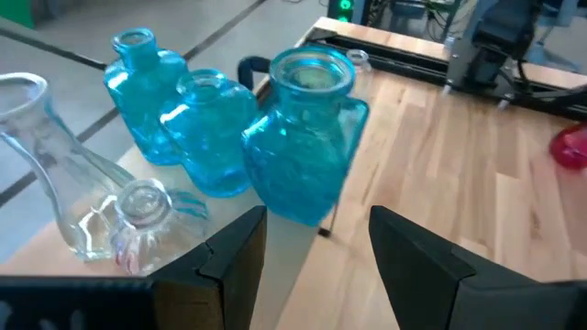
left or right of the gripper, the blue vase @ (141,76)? left
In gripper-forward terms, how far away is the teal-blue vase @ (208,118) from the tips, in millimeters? Roughly 104 mm ahead of the tips.
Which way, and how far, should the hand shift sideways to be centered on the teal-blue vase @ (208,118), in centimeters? 6.9 cm to the left, roughly.
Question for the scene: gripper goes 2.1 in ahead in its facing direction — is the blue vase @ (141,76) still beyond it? Yes
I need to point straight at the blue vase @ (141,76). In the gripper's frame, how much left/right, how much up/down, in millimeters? It's 124 mm to the left and 44 mm up.
